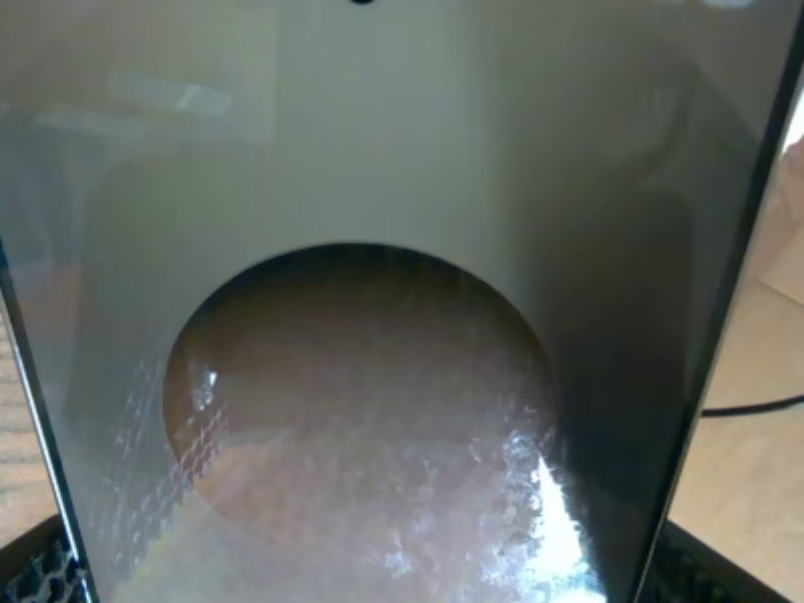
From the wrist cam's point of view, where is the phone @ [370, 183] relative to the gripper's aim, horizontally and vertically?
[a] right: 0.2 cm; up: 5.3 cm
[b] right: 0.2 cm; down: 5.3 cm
a
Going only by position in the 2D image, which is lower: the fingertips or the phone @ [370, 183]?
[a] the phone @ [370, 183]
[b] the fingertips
b
